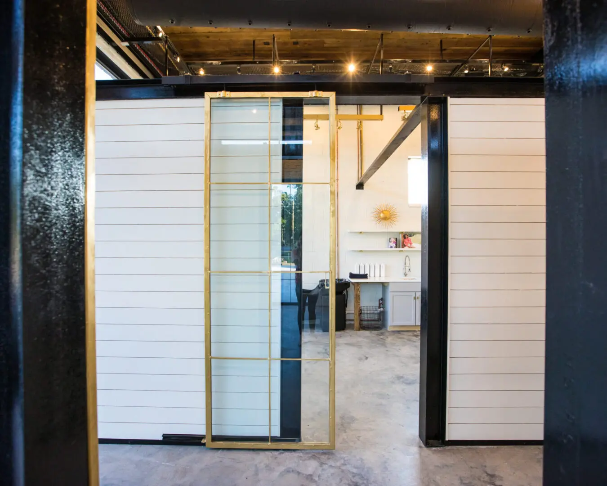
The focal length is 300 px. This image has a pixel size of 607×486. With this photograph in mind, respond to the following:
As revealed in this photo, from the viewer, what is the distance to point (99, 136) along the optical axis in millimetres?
2580

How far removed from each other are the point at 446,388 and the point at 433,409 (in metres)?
0.21

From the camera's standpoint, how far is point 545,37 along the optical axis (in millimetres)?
436

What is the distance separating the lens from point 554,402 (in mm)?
418

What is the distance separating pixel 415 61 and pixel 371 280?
372cm

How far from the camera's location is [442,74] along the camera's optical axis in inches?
169

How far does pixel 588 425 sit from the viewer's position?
14.8 inches

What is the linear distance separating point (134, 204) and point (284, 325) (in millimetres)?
1661

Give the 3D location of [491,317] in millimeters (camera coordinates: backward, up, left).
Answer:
(-2535, -629, -1587)

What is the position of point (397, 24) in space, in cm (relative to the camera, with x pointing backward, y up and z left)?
(-196, 143, -62)

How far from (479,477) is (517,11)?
320cm

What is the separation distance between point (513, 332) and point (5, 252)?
3142 millimetres

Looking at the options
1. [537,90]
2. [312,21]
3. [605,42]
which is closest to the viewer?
[605,42]

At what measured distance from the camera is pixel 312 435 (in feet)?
8.49

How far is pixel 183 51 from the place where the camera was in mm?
3816

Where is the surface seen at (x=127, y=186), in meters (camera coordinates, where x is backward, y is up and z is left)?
(-2.59, 0.48, 1.53)

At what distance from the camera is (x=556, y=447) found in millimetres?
420

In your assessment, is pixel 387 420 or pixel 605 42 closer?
pixel 605 42

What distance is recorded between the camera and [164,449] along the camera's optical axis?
2498 millimetres

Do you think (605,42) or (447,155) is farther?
(447,155)

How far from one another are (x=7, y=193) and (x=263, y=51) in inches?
167

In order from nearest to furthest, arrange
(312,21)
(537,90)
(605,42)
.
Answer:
(605,42), (312,21), (537,90)

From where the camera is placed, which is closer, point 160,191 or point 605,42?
point 605,42
